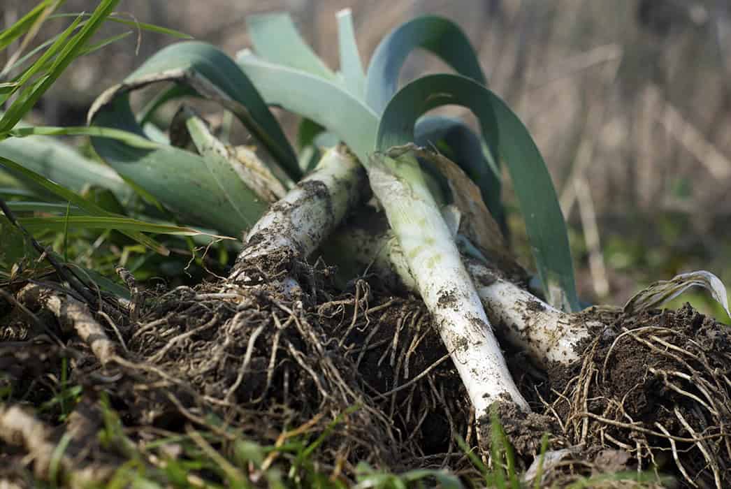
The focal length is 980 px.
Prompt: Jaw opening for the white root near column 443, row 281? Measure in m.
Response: 0.031 metres

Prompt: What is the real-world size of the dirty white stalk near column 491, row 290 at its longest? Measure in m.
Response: 0.173 metres

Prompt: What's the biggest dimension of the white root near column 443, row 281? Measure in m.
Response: 0.176 metres

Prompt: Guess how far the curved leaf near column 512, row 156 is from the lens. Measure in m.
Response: 0.687 metres

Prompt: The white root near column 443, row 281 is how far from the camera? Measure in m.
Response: 0.597 metres

